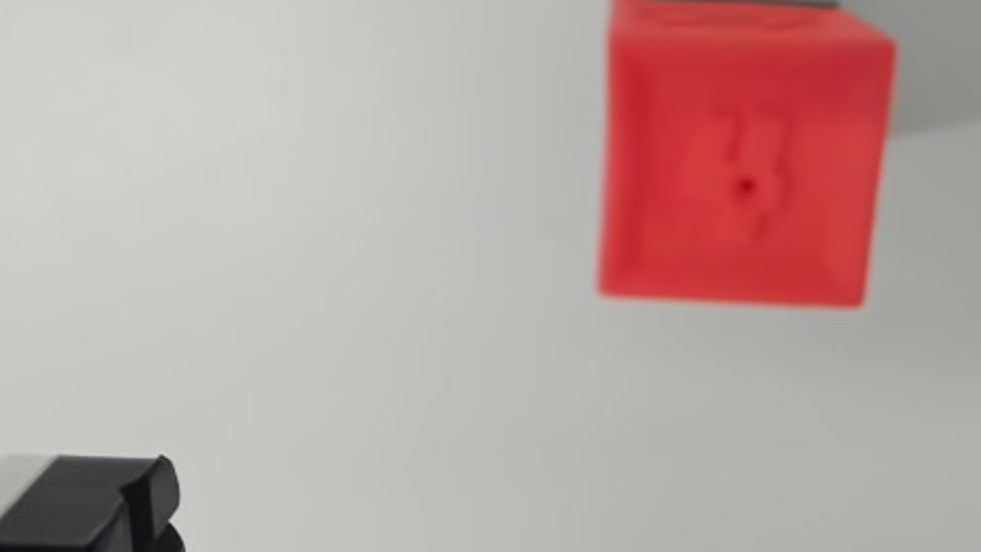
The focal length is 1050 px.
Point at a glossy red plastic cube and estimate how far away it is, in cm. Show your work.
Location: (750, 105)
Edges: (608, 133), (881, 146)
Size in the image = sqrt((881 - 608)^2 + (146 - 133)^2) = 273 px
True size ≈ 5.2 cm
Depth = focal length * true size / size in the image = 1050 * 5.2 / 273 = 20.0 cm
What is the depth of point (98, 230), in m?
0.32
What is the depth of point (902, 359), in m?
0.33
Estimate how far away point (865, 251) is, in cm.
20.8
